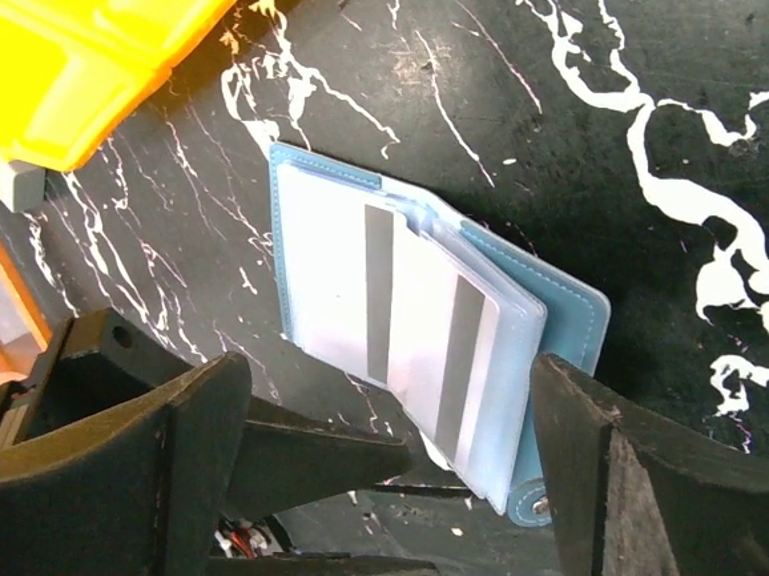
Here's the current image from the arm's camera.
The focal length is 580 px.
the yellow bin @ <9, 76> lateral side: left
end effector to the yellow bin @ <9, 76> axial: 6.5 inches
